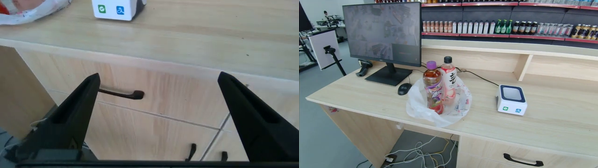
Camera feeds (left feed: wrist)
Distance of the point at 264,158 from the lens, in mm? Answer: roughly 73 mm
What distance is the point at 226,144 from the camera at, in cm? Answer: roughly 33.1 cm
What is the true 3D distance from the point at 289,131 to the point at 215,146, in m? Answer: roughly 0.314 m
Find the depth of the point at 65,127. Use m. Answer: roughly 0.071 m
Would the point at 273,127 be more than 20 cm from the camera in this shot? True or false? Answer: false
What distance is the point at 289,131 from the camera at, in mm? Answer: roughly 70 mm
